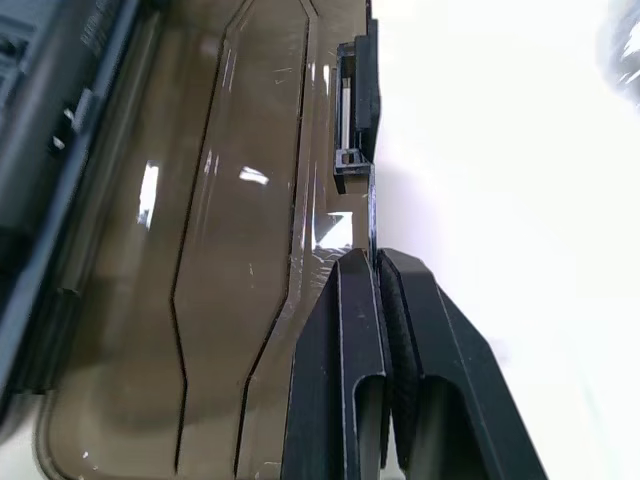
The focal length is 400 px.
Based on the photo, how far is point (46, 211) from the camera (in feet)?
0.401

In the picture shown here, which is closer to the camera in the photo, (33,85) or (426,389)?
(426,389)

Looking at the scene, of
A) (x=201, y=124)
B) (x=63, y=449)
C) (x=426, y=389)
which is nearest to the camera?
(x=426, y=389)

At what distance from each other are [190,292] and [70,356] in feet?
0.135

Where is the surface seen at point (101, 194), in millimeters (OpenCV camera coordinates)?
(-77, -16, 140)

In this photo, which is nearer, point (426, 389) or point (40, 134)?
point (426, 389)

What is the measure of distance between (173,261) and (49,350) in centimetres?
4.4

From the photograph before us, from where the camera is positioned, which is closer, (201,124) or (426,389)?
(426,389)

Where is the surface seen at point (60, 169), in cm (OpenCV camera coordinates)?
(-8.3, -2.3, 12.7)

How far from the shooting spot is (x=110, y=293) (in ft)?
0.430

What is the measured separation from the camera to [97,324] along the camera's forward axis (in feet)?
0.417

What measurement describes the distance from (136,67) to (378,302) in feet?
0.474

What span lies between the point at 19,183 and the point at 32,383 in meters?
0.061

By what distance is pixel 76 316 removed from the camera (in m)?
0.126

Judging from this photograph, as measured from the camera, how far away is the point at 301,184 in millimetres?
146

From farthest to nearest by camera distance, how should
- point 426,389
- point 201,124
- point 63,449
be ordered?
1. point 201,124
2. point 63,449
3. point 426,389

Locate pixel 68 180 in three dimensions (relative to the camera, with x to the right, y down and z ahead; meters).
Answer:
(-0.080, -0.019, 0.127)

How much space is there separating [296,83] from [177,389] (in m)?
0.121

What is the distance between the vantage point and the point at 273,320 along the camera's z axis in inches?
4.85

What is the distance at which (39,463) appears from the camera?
111mm

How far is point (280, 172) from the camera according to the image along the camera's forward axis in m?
0.147

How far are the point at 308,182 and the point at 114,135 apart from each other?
7.5 cm

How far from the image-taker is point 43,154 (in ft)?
0.417
